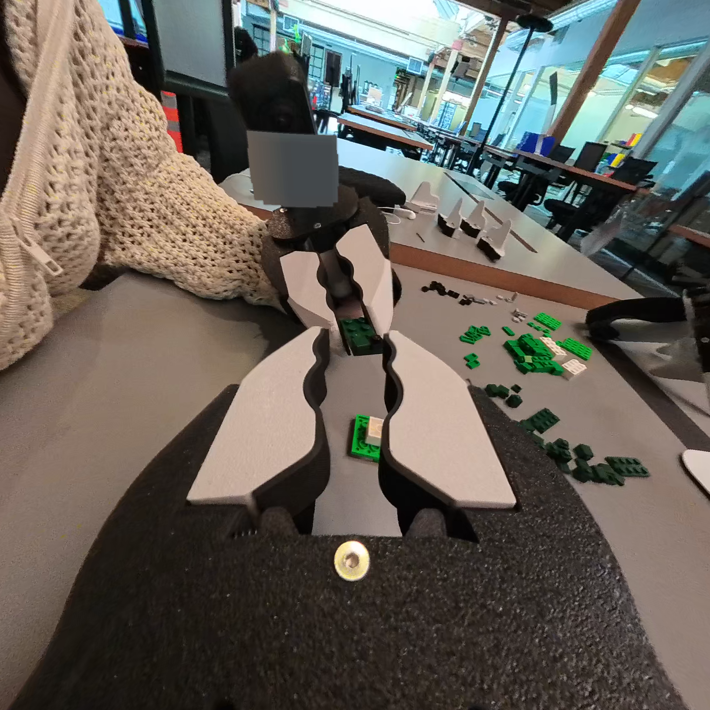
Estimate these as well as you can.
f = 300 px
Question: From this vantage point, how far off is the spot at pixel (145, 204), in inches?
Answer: Roughly 11.4 in from the viewpoint.

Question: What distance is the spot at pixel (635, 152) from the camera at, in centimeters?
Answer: About 413.0 cm.

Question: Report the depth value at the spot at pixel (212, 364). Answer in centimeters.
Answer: Approximately 23.1 cm.

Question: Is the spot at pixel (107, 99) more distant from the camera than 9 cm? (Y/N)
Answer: Y

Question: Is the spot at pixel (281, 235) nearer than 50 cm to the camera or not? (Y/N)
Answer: Y

